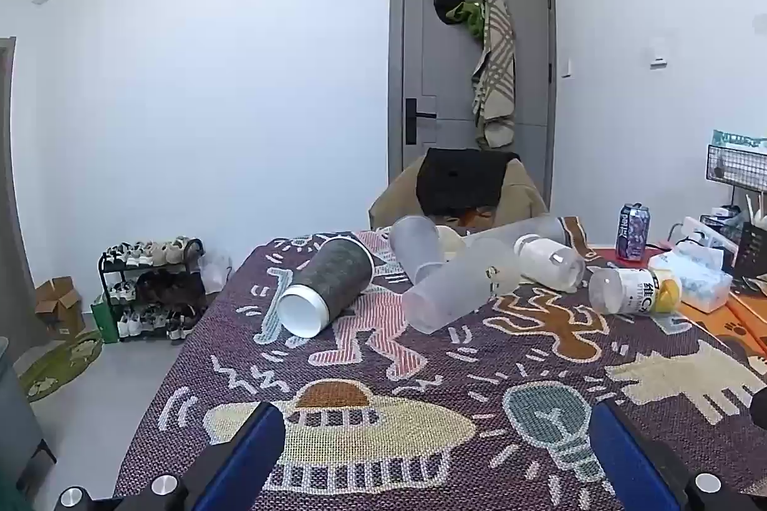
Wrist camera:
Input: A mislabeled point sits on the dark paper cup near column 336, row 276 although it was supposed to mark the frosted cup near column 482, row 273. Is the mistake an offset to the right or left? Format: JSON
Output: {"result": "left"}
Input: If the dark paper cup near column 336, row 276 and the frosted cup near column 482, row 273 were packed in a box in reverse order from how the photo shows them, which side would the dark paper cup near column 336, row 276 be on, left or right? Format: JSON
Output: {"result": "right"}
